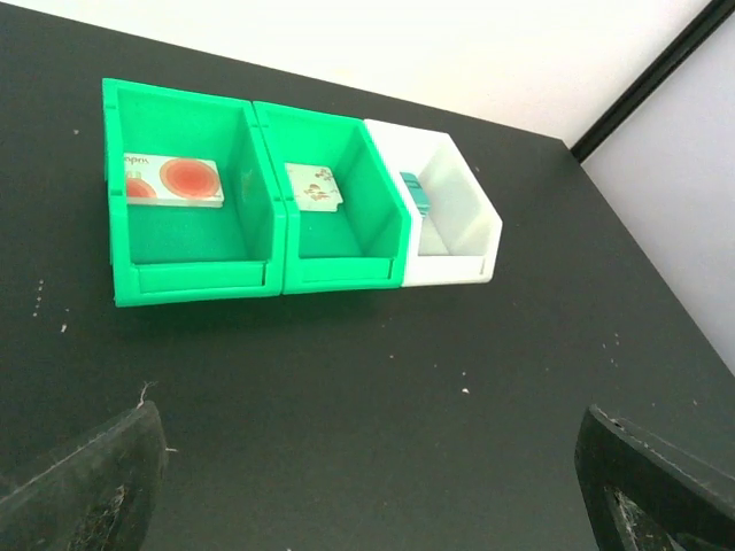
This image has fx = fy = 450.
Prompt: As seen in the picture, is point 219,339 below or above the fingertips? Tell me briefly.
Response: In the picture, point 219,339 is above the fingertips.

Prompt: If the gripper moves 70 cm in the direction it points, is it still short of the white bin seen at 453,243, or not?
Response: no

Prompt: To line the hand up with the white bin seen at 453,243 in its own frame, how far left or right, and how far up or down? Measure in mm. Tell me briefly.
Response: Shift 91 mm to the right and 117 mm down.

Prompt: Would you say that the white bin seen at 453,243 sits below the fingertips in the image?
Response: No.

